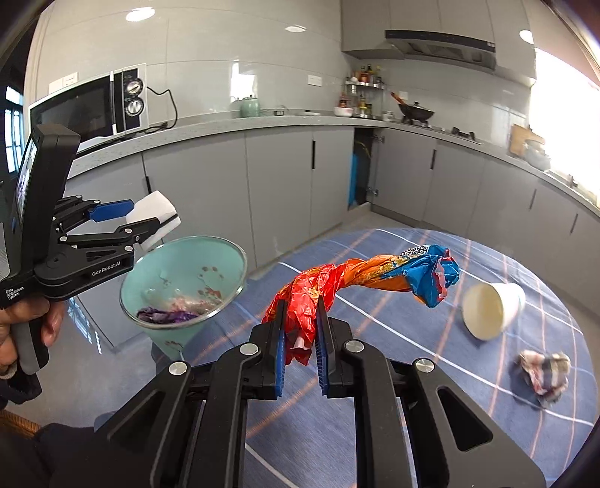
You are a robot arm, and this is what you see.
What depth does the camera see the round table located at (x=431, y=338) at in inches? The depth is 8.5 in.
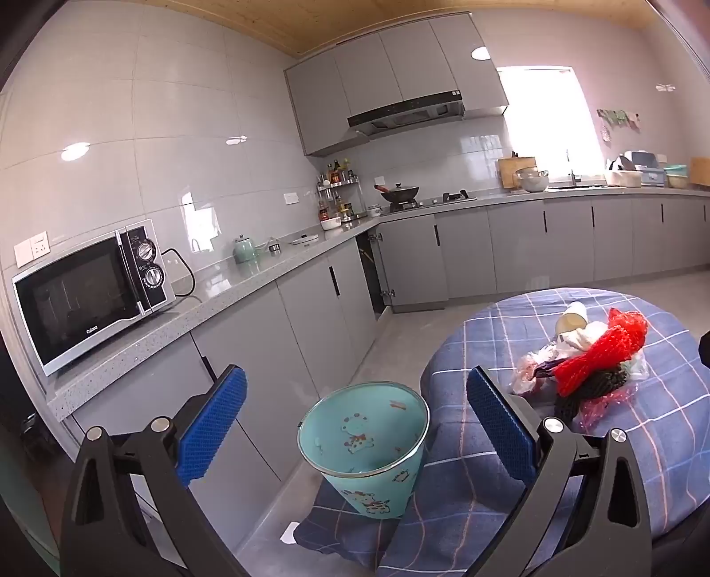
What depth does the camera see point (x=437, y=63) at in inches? The depth is 60.3 in.
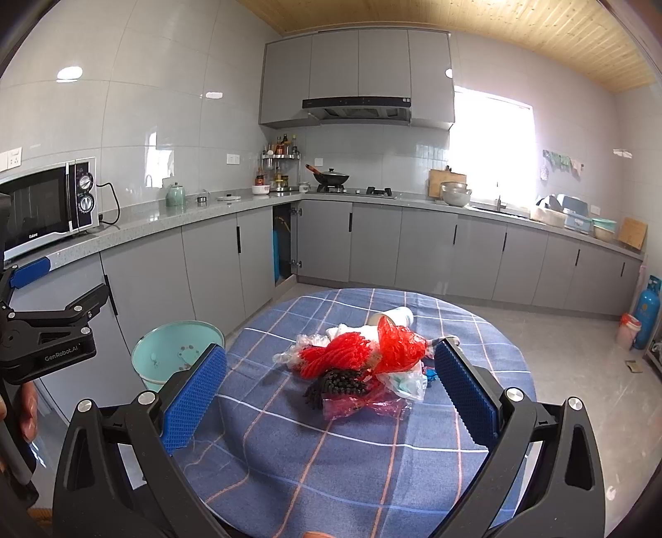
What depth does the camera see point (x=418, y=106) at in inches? The depth is 66.7 in.
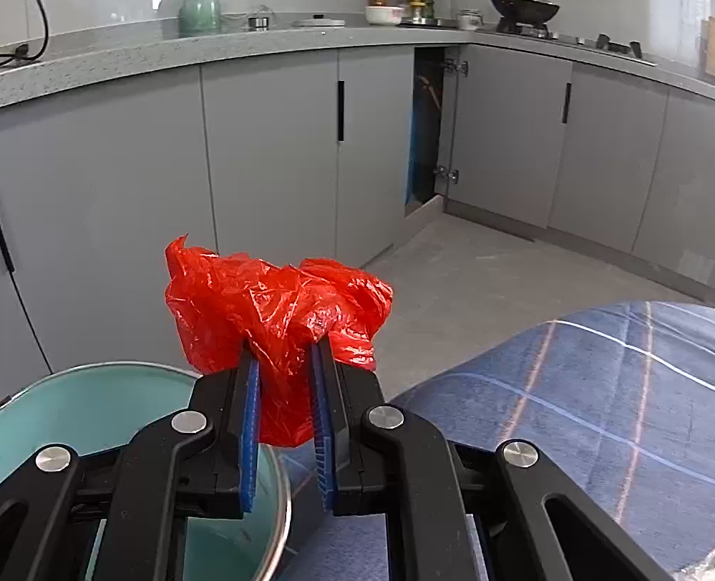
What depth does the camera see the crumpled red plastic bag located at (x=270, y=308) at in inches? The depth is 4.2 in.
